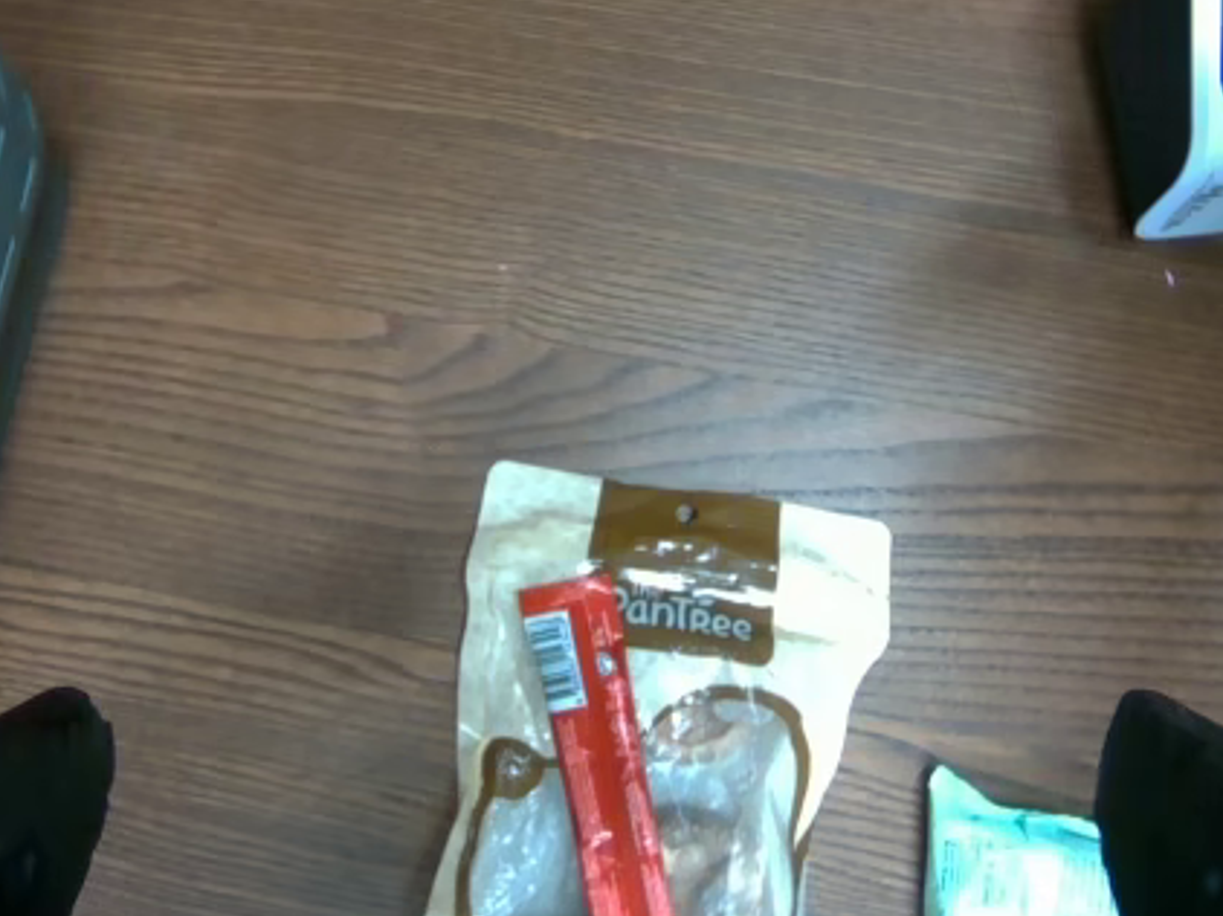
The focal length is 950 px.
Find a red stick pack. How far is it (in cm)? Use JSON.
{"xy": [604, 760], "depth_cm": 31.4}
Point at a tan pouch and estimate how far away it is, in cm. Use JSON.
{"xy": [662, 700], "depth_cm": 32.5}
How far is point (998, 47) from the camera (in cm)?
40.0
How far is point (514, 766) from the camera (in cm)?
32.9
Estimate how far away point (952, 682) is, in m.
0.355
